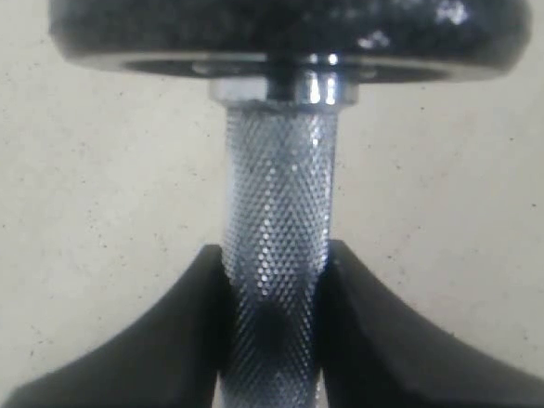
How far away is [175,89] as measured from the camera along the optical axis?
20.2 cm

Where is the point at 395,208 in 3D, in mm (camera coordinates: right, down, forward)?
(49, 2, 182)

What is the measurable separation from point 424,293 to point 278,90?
0.118 m

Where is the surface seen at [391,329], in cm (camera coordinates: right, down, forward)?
(2.1, 2.2, 8.1)

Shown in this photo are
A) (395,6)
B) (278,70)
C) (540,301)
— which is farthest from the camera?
(540,301)

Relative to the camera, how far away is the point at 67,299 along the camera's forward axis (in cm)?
19.6

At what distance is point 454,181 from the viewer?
18.1 cm

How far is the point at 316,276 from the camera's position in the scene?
4.13 inches

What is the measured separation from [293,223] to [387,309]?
0.085 ft

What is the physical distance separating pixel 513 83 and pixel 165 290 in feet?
0.539

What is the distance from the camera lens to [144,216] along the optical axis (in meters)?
0.196

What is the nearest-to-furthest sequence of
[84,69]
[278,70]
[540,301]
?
[278,70], [540,301], [84,69]

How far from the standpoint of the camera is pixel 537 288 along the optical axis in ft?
0.560

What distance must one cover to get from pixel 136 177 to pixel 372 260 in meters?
0.105

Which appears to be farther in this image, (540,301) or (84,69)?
(84,69)

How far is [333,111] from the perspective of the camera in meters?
0.096

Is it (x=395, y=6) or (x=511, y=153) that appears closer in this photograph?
(x=395, y=6)

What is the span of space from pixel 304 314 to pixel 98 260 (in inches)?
4.80

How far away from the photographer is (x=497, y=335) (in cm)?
17.0

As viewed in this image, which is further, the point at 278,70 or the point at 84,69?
the point at 84,69

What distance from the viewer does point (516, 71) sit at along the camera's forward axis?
0.185m

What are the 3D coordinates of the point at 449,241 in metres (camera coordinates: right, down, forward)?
(0.068, 0.014, 0.178)

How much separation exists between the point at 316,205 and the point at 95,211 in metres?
0.131
